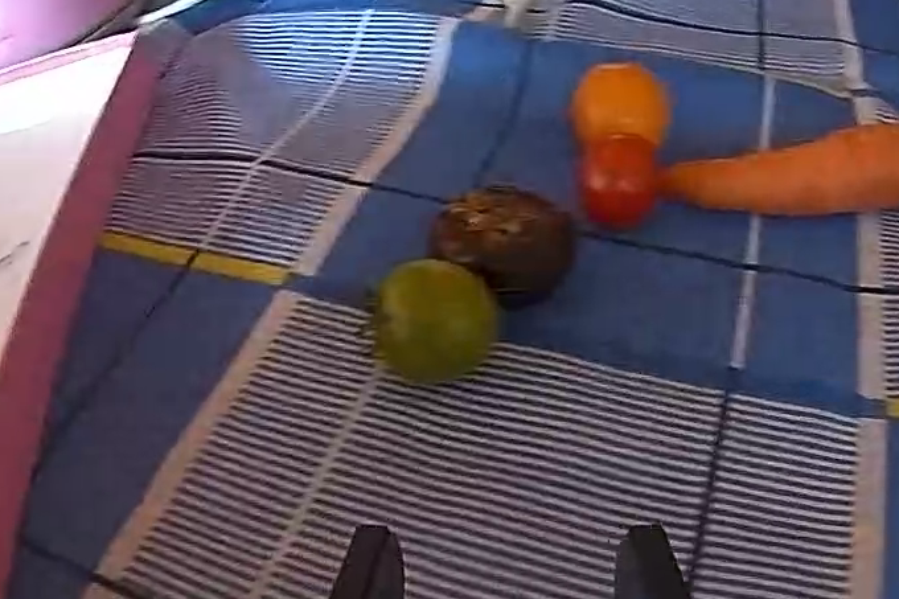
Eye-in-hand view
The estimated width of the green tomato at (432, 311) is 3.2 cm.
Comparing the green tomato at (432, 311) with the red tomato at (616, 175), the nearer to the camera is the green tomato.
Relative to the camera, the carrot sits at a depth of 24.5 cm.
